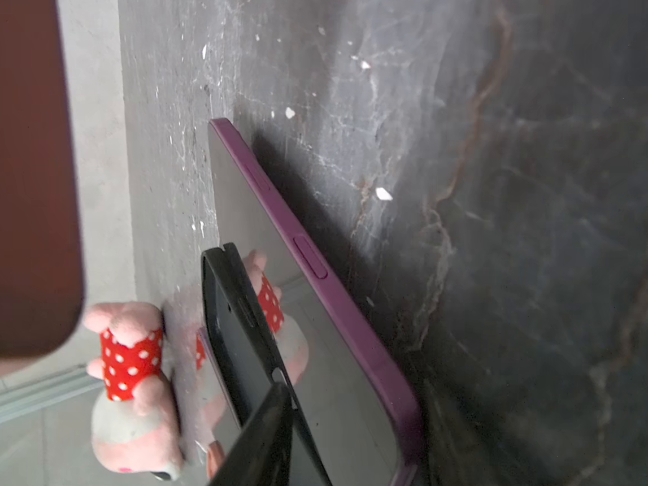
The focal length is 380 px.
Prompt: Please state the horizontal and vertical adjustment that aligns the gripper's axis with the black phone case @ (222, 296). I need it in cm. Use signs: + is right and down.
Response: -6.8, 4.4

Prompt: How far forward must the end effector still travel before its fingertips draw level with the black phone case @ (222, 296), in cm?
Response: 8.9

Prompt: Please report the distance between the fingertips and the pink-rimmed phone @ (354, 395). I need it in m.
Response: 0.003

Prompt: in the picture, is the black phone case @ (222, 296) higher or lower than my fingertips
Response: higher

